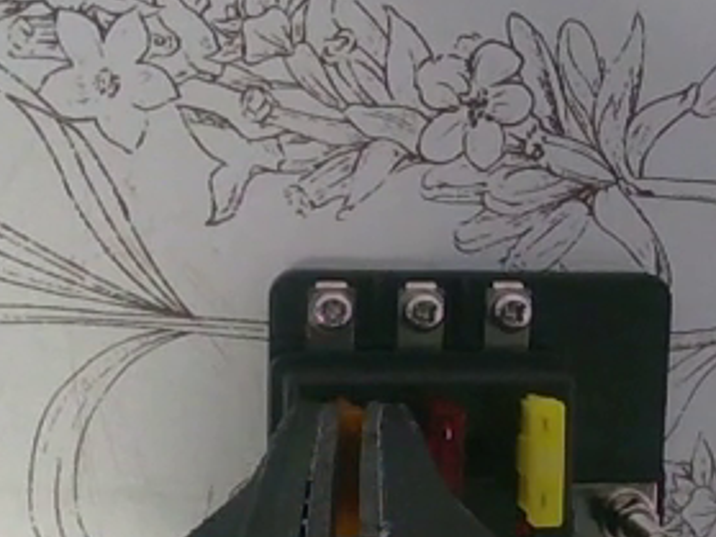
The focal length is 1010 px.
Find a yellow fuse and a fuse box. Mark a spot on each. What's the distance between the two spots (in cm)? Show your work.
Yellow fuse: pixel (540, 461), depth ≈ 15.8 cm
Fuse box: pixel (476, 360), depth ≈ 16.4 cm
Gap in the image plane ≈ 1.8 cm
Depth gap = 16.4 - 15.8 = 0.6 cm
Distance = √(gap in the image plane² + depth gap²) = √(1.8² + 0.6²) = 1.9 cm
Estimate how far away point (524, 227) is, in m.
0.177
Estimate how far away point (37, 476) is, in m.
0.169
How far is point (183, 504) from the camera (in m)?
0.173
